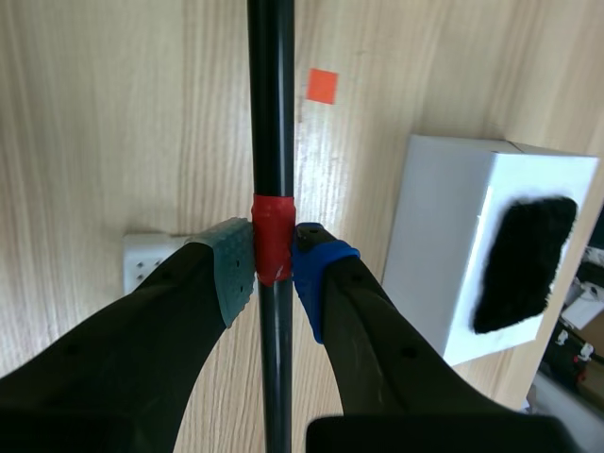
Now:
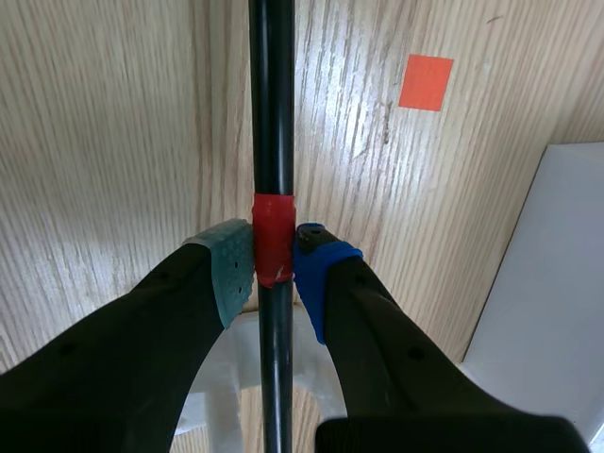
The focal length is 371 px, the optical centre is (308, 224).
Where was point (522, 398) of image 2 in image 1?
[412, 319]
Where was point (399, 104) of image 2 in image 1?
[307, 97]
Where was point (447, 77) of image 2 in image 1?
[336, 84]
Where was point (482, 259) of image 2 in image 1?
[378, 218]
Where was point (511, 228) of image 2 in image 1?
[396, 196]
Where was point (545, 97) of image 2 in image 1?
[402, 103]
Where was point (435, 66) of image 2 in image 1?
[327, 76]
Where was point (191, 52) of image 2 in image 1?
[180, 54]
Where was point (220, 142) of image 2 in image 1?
[194, 110]
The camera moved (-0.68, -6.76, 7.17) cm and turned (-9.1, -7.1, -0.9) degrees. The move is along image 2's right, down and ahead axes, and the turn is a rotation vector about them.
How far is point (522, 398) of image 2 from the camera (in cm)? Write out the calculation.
In image 1: (412, 319)
Lens distortion: small
Corrected for the turn = (412, 319) rotated by (9.1, 7.1, 0.9) degrees = (459, 263)
Disparity in y = 263 - 398 = -135 px
Pixels from centre = 263 - 224 = 39 px
Depth = (focal length × move down - pixels from centre × move ahead) / disparity = (371 × (-6.76) - 39 × 7.17) / (-135) = (-2507.96 - 279.63) / (-135) = -2787.59 / (-135) = 20.6 cm
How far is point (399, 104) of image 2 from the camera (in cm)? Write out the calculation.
In image 1: (307, 97)
Lens distortion: small
Corrected for the turn = (307, 97) rotated by (9.1, 7.1, 0.9) degrees = (358, 26)
Disparity in y = 26 - 104 = -78 px
Pixels from centre = 26 - 224 = -198 px
Depth = (focal length × move down - pixels from centre × move ahead) / disparity = (371 × (-6.76) - (-198) × 7.17) / (-78) = (-2507.96 - (-1419.66)) / (-78) = -1088.3 / (-78) = 14.0 cm
